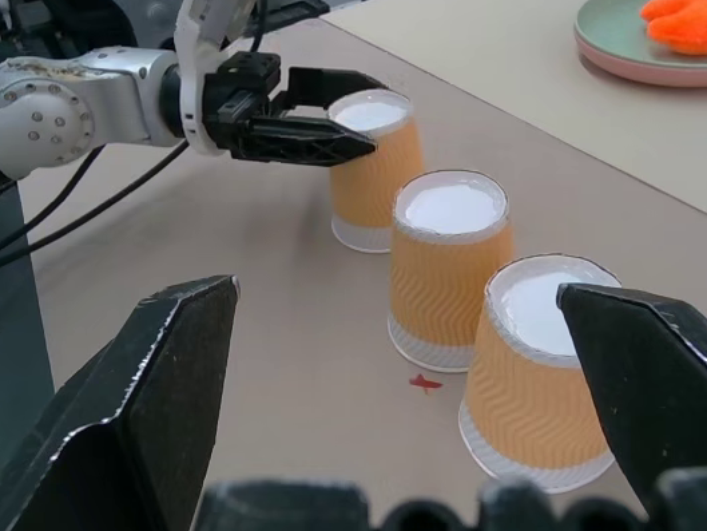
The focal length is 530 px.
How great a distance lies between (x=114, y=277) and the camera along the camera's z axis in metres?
0.364

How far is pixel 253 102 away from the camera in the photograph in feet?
1.041

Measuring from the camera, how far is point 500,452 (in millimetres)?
221

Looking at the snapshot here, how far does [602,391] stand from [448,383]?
188 mm

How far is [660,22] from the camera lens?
466mm

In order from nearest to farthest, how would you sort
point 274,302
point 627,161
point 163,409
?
point 163,409 → point 274,302 → point 627,161

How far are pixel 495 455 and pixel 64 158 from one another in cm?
30.9

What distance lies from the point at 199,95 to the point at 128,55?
66mm

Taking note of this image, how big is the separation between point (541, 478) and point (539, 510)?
0.194 meters

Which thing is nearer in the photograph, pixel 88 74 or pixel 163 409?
pixel 163 409

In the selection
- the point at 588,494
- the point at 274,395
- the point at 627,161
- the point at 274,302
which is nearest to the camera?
the point at 588,494

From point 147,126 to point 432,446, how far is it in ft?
0.862

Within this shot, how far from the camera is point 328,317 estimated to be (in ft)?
1.034

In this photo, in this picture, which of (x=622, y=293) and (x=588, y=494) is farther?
(x=588, y=494)

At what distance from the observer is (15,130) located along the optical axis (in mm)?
317

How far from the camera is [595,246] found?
0.330 meters

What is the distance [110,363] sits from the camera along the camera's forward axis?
0.212 ft

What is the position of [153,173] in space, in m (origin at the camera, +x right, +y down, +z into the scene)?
(-0.169, -0.078, 0.447)

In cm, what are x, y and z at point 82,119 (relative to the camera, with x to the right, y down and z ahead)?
(-16.8, -9.1, 32.8)

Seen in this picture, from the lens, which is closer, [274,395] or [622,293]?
[622,293]

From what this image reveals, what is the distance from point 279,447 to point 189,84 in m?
0.214

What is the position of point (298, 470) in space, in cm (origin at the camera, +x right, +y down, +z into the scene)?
(-2.5, 9.5, 24.6)

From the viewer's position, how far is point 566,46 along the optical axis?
55.4cm
